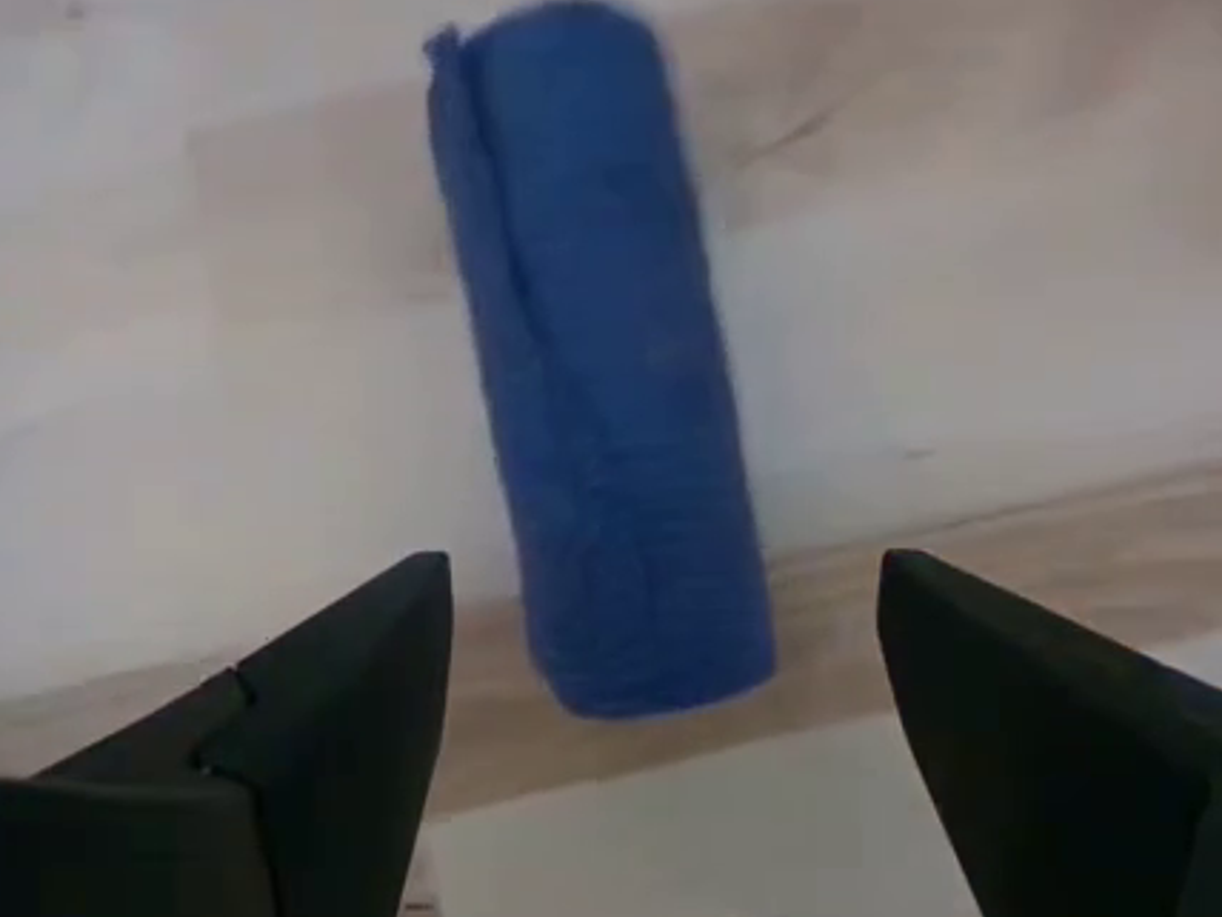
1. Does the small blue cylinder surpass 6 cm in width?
no
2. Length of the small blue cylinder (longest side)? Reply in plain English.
close to 10.9 cm
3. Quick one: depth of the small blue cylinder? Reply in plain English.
13.9 cm.
